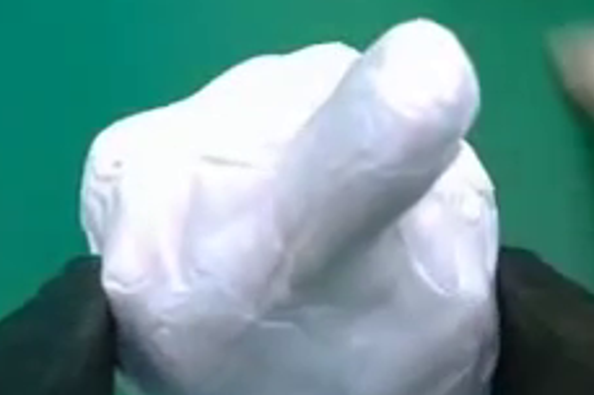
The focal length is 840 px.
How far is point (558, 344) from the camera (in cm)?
7.8
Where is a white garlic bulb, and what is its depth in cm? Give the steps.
Position in the image: (297, 268)
Opposite edges: (117, 320), (496, 233)
Size in the image = sqrt((496 - 117)**2 + (320 - 233)**2) = 389 px
Actual size ~ 4.4 cm
Depth = focal length * actual size / size in the image = 840 * 4.4 / 389 = 9.5 cm
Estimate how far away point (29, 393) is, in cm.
7.0
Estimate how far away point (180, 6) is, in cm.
17.2
